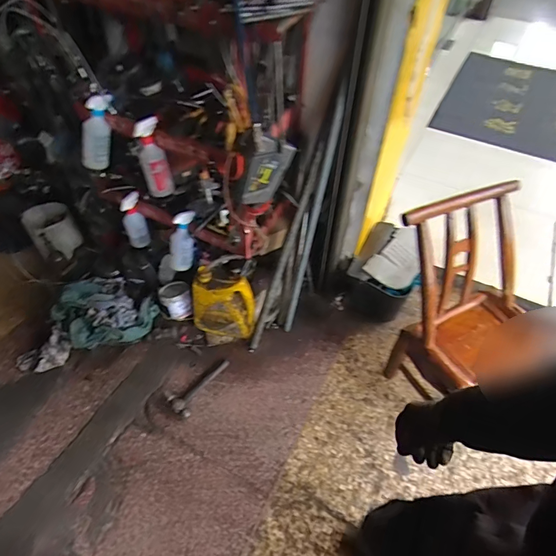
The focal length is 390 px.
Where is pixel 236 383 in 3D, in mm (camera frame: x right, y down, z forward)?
(-156, 399, 1455)

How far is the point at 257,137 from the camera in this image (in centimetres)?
87.3

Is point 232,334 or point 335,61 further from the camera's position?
point 232,334

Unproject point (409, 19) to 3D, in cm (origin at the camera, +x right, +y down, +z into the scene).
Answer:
(33.7, -66.5, 99.4)

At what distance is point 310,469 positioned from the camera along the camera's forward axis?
1272 millimetres

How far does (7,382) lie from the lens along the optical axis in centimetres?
144.4

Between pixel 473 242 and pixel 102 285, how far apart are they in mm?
1443

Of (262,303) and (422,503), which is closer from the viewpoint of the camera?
(422,503)

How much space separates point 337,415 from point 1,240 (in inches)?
69.57

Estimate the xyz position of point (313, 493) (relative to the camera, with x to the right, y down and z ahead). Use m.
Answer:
(0.112, 0.685, 1.225)

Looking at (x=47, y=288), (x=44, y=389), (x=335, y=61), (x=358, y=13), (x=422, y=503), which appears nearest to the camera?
(x=422, y=503)

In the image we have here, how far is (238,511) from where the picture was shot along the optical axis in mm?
1186

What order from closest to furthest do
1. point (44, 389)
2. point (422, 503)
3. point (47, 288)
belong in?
point (422, 503), point (44, 389), point (47, 288)

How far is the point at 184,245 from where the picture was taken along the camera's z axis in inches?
53.59

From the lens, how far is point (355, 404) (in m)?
1.427

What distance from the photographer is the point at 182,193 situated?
53.89 inches

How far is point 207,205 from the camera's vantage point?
136.5 centimetres

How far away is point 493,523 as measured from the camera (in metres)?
0.473

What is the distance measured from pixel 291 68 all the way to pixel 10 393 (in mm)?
1466

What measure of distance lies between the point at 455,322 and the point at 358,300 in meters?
0.501

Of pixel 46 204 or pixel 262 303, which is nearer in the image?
pixel 262 303

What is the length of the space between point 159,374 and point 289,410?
0.516 meters

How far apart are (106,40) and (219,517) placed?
1.631 meters
